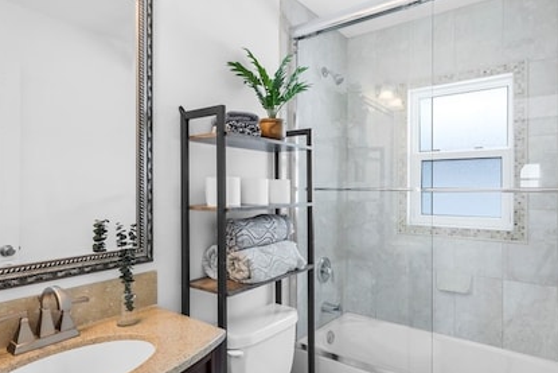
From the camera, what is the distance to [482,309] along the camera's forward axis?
2.04 metres

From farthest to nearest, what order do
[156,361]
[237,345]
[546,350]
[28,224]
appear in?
[546,350] → [237,345] → [28,224] → [156,361]

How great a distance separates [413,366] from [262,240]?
107 cm

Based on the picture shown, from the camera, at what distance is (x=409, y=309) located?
2116mm

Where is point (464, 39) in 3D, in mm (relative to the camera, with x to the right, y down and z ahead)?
(1053, -826, 2017)

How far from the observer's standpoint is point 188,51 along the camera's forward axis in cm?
156

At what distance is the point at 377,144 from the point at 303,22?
0.87m

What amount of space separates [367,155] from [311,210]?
2.08 ft

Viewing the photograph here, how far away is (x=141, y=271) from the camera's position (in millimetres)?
1369

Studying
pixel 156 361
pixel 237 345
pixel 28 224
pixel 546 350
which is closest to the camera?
pixel 156 361

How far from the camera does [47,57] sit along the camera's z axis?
3.84ft

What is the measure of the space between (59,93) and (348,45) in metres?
1.63

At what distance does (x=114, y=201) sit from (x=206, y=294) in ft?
1.88

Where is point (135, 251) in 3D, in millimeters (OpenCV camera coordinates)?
(-521, 238, 1337)

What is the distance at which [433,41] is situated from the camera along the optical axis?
201cm

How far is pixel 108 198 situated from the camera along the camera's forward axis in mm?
1284

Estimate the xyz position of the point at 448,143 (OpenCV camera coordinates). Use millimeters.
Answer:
(995, -250, 2072)

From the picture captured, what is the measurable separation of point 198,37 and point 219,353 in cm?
127

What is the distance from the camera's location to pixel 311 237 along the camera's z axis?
6.04 feet

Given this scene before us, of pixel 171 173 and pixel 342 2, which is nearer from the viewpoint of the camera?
pixel 171 173

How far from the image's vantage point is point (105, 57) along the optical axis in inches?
50.9

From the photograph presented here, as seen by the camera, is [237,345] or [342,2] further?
[342,2]
